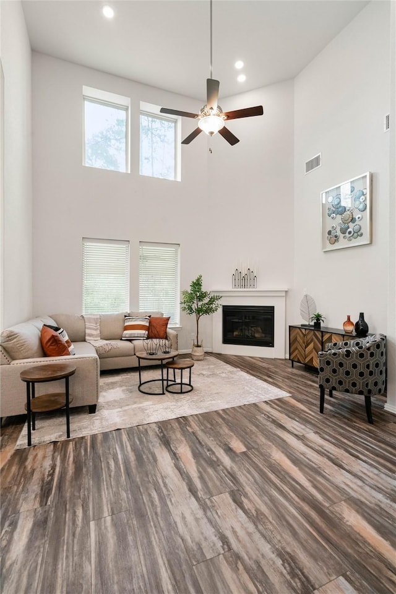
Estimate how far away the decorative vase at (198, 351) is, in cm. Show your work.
Edge pixels: (194, 343), (194, 360)
Real span ≈ 33.8 cm
Span in pixels = 360 − 343 = 17 px
Focal length ≈ 290 px
Distance = focal length × real span / span in pixels = 290 × 33.8 / 17 = 576.6 cm
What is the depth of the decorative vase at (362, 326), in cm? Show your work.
Edge pixels: (361, 312), (361, 337)
Real span ≈ 35.0 cm
Span in pixels = 337 − 312 = 25 px
Distance = focal length × real span / span in pixels = 290 × 35.0 / 25 = 406.0 cm
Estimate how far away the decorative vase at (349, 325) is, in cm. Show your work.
Edge pixels: (348, 315), (348, 334)
Real span ≈ 27.3 cm
Span in pixels = 334 − 315 = 19 px
Distance = focal length × real span / span in pixels = 290 × 27.3 / 19 = 416.7 cm
